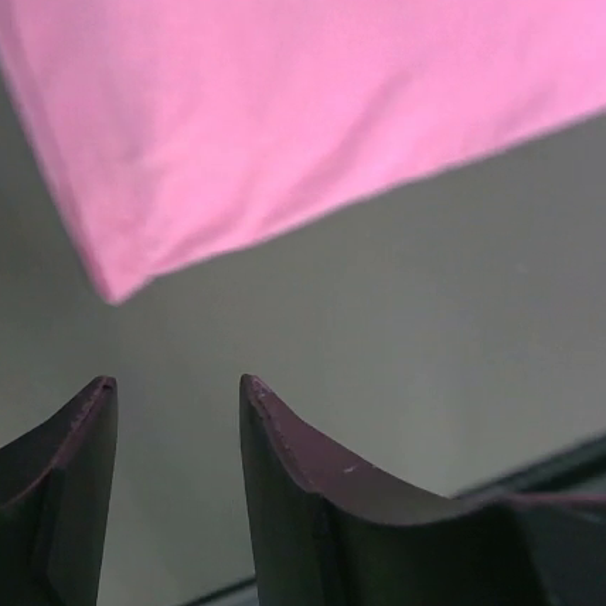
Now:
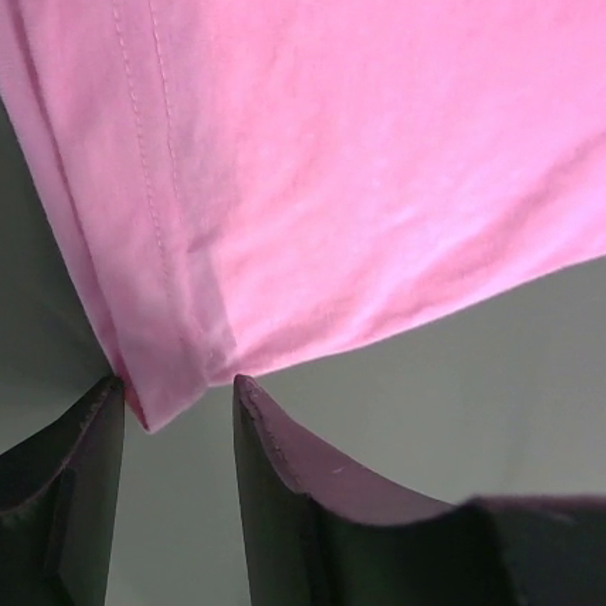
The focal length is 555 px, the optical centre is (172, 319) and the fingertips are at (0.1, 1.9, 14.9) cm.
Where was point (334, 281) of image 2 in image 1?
[228, 188]
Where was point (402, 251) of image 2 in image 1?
[274, 164]
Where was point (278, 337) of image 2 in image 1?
[194, 232]
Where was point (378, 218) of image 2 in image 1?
[250, 140]
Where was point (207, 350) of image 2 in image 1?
[144, 242]
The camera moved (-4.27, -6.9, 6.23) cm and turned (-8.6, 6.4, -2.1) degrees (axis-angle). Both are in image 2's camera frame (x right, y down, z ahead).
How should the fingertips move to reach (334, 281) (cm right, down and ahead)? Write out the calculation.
In image 1: (228, 188)
Lens distortion: small
Without the rotation = (228, 188) rotated by (8.6, -6.4, 2.1) degrees = (173, 98)
Disparity in y = 98 - 281 = -183 px
Pixels from centre = 98 - 319 = -221 px
Depth = (focal length × move down - pixels from centre × move ahead) / disparity = (555 × (-6.9) - (-221) × 6.23) / (-183) = (-3829.5 - (-1376.83)) / (-183) = -2452.67 / (-183) = 13.4 cm
Right of the camera = (x - centre x) × depth / focal length = (334 - 172) × 13.4 / 555 = 3.9 cm
Down from the camera = (y - centre y) × depth / focal length = (281 - 319) × 13.4 / 555 = -0.9 cm
Offset = (right, down, depth) - fingertips = (3.9, -0.9, 13.4) - (0.1, 1.9, 14.9) = (3.8, -2.8, -1.5) cm
Would the fingertips close on that exact spot? no
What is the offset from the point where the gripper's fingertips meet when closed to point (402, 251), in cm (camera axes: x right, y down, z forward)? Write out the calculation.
In image 1: (274, 164)
Lens distortion: small
Without the rotation = (274, 164) rotated by (8.6, -6.4, 2.1) degrees = (222, 76)
Disparity in x = 222 - 402 = -180 px
Pixels from centre = 222 - 172 = 50 px
Depth = (focal length × move right - pixels from centre × move ahead) / disparity = (555 × (-4.27) - 50 × 6.23) / (-180) = (-2369.85 - 311.5) / (-180) = -2681.35 / (-180) = 14.9 cm
Right of the camera = (x - centre x) × depth / focal length = (402 - 172) × 14.9 / 555 = 6.2 cm
Down from the camera = (y - centre y) × depth / focal length = (251 - 319) × 14.9 / 555 = -1.8 cm
Offset = (right, down, depth) - fingertips = (6.2, -1.8, 14.9) - (0.1, 1.9, 14.9) = (6.1, -3.7, 0.0) cm
Would the fingertips close on that exact spot? no
